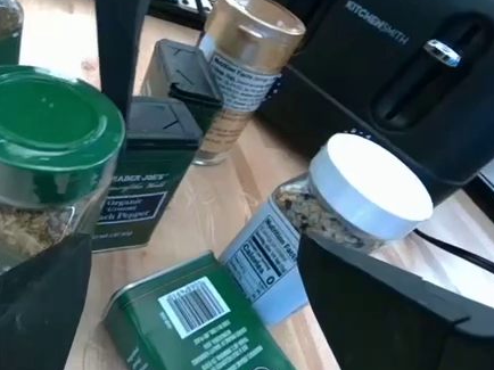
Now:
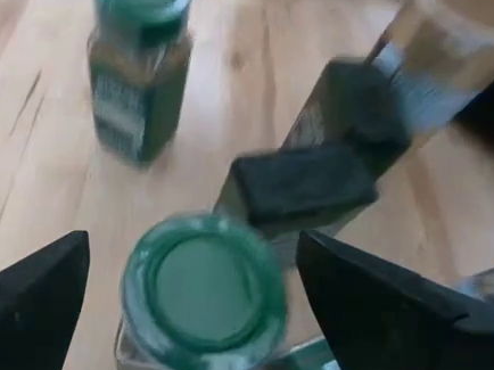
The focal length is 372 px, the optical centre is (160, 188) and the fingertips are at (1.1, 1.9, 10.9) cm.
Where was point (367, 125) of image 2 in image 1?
[189, 86]
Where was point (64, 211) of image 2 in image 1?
out of view
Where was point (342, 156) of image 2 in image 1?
[169, 101]
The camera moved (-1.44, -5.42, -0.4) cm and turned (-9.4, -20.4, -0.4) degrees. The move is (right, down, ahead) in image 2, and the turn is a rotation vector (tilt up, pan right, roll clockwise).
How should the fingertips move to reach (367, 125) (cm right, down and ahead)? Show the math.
In image 1: (189, 86)
Lens distortion: small
Without the rotation = (189, 86) rotated by (9.4, 20.4, 0.4) degrees = (341, 2)
Parallax in y = 2 - 125 = -123 px
Pixels from centre = 2 - 188 = -186 px
Depth = (focal length · move down - pixels from centre · move ahead) / parallax = (372 · (-5.42) - (-186) · (-0.4)) / (-123) = (-2016.24 - 74.4) / (-123) = -2090.64 / (-123) = 17.0 cm
Right of the camera = (x - centre x) · depth / focal length = (367 - 160) · 17.0 / 372 = 9.5 cm
Down from the camera = (y - centre y) · depth / focal length = (125 - 188) · 17.0 / 372 = -2.9 cm
Offset = (right, down, depth) - fingertips = (9.5, -2.9, 17.0) - (1.1, 1.9, 10.9) = (8.4, -4.8, 6.1) cm
Between the fingers? no
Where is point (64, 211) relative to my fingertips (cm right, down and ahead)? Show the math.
In image 1: out of view, so can't triangulate
Depth ≈ 22.4 cm
Right of the camera = (x - centre x) · depth / focal length = (64 - 160) · 22.4 / 372 = -5.8 cm
Down from the camera = (y - centre y) · depth / focal length = (211 - 188) · 22.4 / 372 = 1.4 cm
Offset = (right, down, depth) - fingertips = (-5.8, 1.4, 22.4) - (1.1, 1.9, 10.9) = (-6.9, -0.5, 11.5) cm
Between the fingers? no
